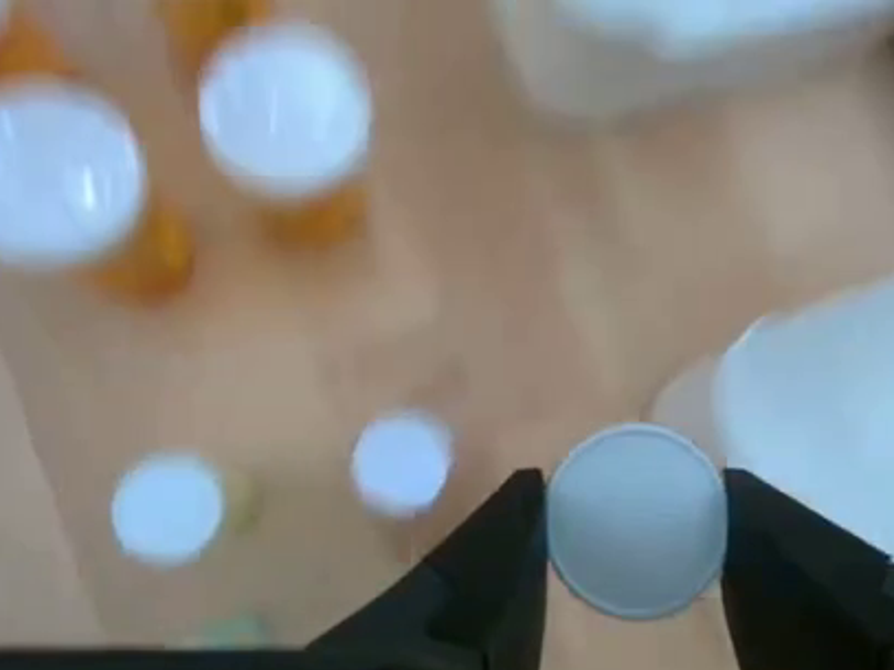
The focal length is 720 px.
Which is at a greater distance from the camera, the white plastic bin at pixel <611, 56> or the whitish cap at pixel <168, 501>?
The white plastic bin.
Could you estimate how far the white cap at pixel <635, 495> is from the camera?
Looks like 9.5 centimetres.
What's the range from the camera to the small bottle at pixel <284, 95>?
19.2 centimetres, roughly.
